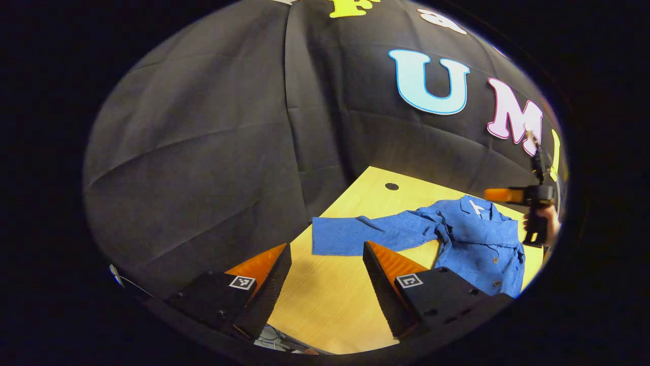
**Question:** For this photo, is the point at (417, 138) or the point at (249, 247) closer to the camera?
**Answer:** the point at (417, 138)

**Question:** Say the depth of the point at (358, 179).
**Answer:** 25.8 inches

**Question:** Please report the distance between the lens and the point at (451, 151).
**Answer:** 19.5 inches

